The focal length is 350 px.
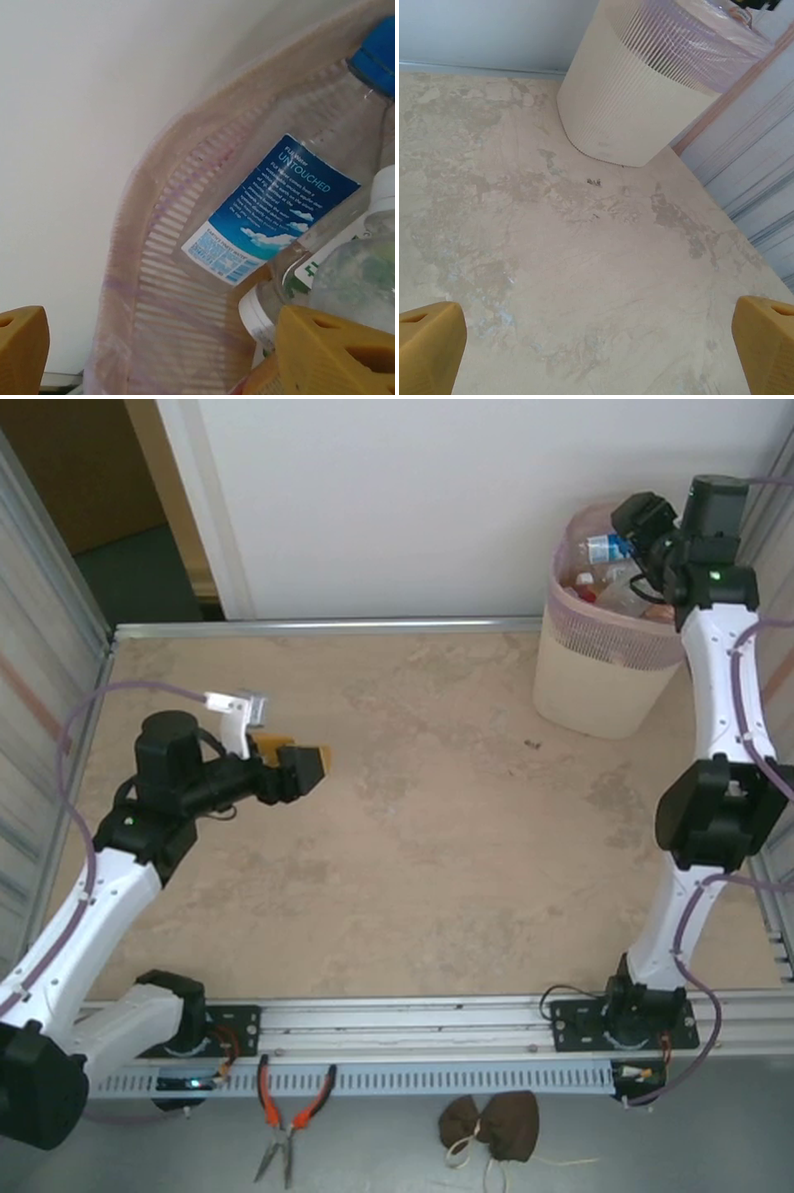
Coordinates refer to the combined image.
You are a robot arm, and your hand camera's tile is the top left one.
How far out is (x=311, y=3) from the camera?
302 mm

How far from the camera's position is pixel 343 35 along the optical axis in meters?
0.17

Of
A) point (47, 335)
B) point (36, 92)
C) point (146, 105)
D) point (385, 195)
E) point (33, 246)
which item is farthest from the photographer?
point (33, 246)

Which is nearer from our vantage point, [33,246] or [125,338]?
[125,338]

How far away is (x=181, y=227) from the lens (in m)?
0.25

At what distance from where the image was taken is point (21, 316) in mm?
80

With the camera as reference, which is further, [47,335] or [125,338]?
[125,338]

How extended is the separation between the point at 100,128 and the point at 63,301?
12.77 inches

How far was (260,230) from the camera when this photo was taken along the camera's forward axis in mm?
178

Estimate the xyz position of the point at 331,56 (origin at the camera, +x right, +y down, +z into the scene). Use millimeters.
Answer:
(64, -68, 175)

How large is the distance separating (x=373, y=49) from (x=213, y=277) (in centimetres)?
14.3

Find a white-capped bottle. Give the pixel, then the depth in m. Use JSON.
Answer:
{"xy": [391, 269], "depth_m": 0.161}

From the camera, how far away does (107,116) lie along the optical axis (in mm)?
323

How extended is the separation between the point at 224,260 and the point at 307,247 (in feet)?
0.14

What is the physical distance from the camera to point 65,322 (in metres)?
0.58

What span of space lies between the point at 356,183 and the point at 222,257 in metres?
0.08

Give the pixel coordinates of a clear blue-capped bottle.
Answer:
[278, 207]

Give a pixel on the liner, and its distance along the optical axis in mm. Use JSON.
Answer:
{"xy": [135, 250], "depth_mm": 227}

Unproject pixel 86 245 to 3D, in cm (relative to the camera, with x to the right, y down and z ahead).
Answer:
(-14.6, 6.4, 45.0)

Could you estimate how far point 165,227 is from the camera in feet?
0.79
